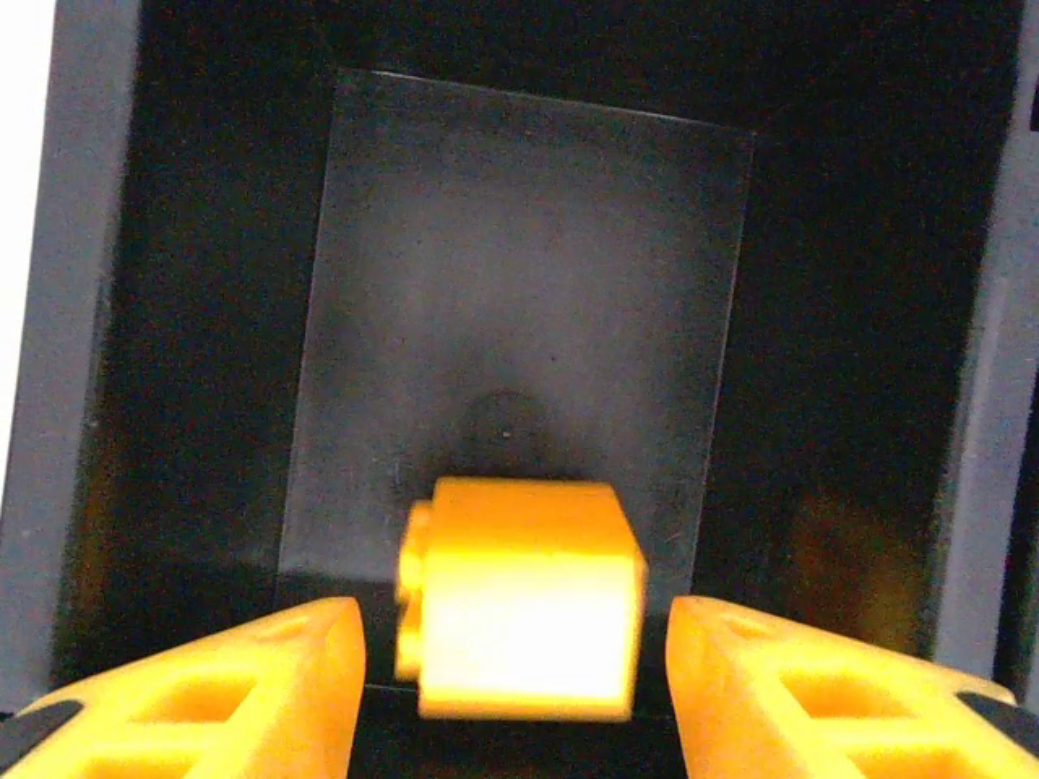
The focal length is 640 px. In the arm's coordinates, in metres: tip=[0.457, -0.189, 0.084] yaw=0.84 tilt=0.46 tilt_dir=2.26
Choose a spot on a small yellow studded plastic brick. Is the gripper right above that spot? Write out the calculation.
Small yellow studded plastic brick: pixel (520, 593)
Spot straight below the gripper: (511, 614)
Offset right in the image ≈ 0.002 m
Offset up in the image ≈ 0.003 m
Image right, in the arm's axes = (cos(yaw), sin(yaw)) = (cos(0.84), sin(0.84)) = (0.667, 0.745)
Image up, in the arm's axes = (-sin(yaw), cos(yaw)) = (-0.745, 0.667)
Move = offset right · image right + offset up · image up = 0.002 · (0.667, 0.745) + 0.003 · (-0.745, 0.667) = (-0.001, 0.003) m
Goal = tip + move = (0.457, -0.189) + (-0.001, 0.003) = (0.456, -0.186) m
Length of the move = √((-0.001)² + 0.003²) = 0.003 m
Lined up (within 0.02 m)? 0.003 < 0.02, so yes
